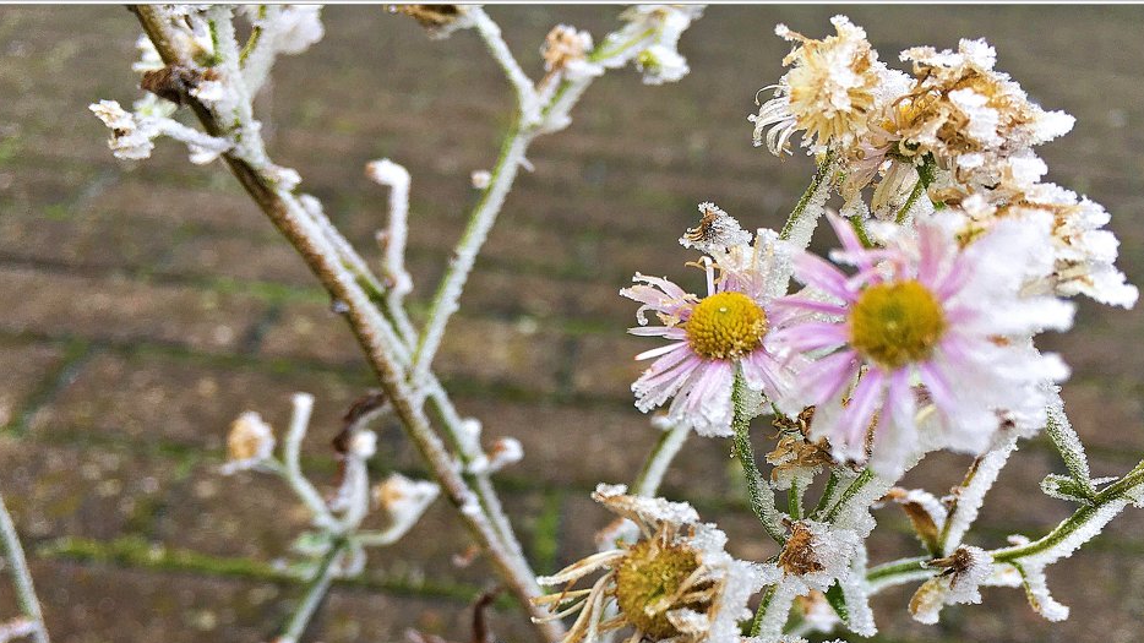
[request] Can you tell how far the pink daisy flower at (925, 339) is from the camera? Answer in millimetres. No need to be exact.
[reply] ~132 mm.
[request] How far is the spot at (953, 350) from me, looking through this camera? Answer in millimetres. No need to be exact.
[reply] ~132 mm.
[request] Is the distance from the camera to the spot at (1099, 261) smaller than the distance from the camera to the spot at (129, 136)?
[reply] Yes.
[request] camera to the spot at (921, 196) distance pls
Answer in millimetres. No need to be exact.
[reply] ~157 mm.
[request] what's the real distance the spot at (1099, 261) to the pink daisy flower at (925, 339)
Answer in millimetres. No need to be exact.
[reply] ~24 mm.
